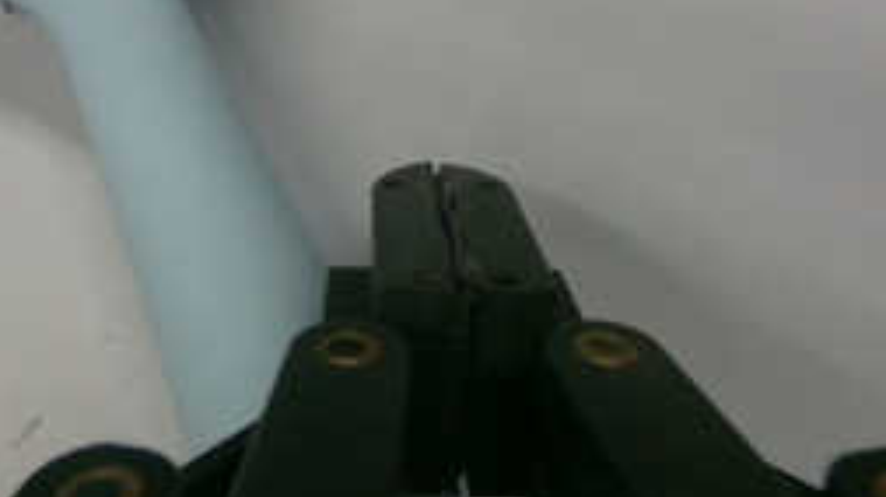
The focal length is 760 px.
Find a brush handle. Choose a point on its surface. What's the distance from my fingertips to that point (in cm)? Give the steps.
Where the fingertips would meet: pixel (430, 225), depth ~ 11.2 cm
Brush handle: pixel (229, 267), depth ~ 10.5 cm
Forward = object depth - fingertip depth = 10.5 - 11.2 = -0.7 cm
Right of the fingertips ~ -2.8 cm
Down from the fingertips ~ 0.5 cm
Total distance = sqrt(forward**2 + right**2 + down**2) = sqrt((-0.7)**2 + (-2.8)**2 + 0.5**2) = 2.9 cm
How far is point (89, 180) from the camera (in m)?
0.14
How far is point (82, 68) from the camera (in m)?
0.12
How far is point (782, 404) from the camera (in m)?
0.11
